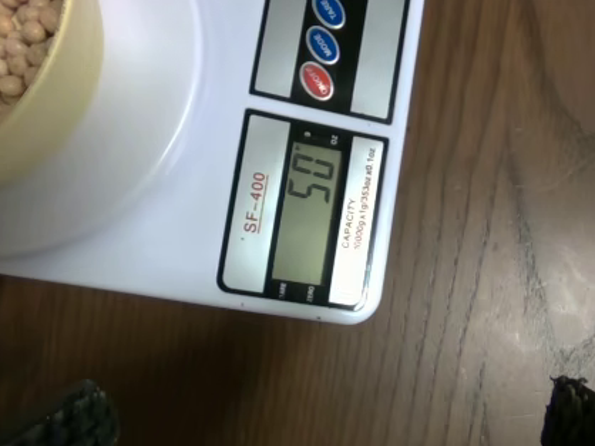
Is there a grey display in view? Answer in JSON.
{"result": true}
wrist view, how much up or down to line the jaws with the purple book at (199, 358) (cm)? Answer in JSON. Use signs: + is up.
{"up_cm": null}
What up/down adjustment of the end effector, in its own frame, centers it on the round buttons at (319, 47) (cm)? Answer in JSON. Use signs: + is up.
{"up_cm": 6.3}
